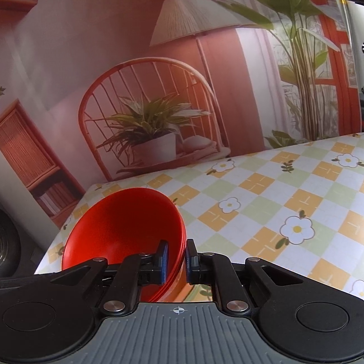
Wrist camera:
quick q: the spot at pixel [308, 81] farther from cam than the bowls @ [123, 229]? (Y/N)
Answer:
Y
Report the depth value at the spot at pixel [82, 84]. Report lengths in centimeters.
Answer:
49.0 cm
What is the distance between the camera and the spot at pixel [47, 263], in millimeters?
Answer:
421 mm
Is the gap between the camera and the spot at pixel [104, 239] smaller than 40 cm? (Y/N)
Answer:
Y
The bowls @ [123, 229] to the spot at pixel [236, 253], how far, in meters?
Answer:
0.191 m
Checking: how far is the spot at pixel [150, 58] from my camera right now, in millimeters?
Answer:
470 mm
